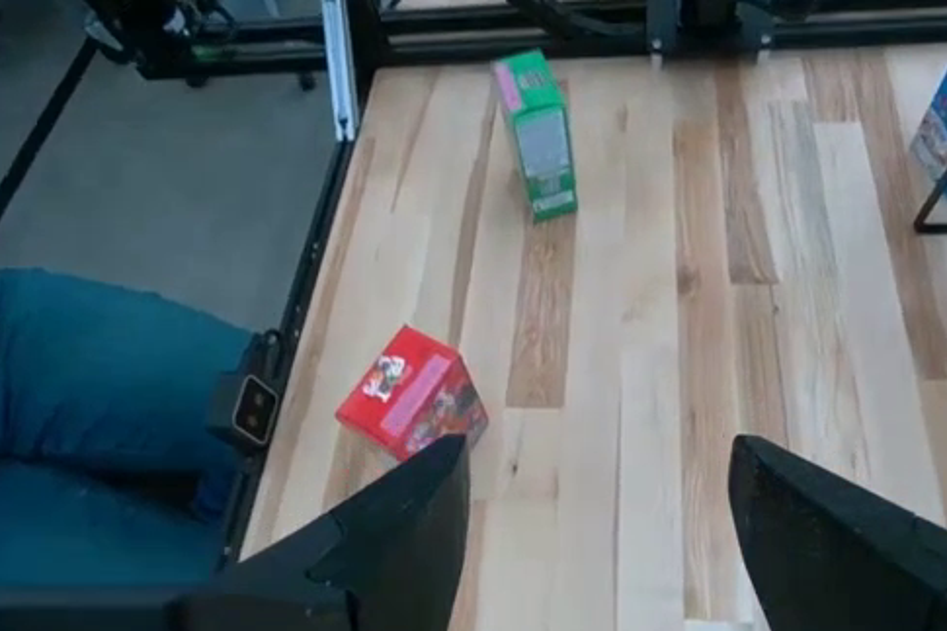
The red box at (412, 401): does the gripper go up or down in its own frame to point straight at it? down
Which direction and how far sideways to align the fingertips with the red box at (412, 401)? left 8.8cm
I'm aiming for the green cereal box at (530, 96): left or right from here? left
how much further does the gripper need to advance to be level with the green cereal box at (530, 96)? 42.8cm
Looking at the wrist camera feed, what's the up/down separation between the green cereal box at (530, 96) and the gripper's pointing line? up 7.3cm
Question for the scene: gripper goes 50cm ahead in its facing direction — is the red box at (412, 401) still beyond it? no
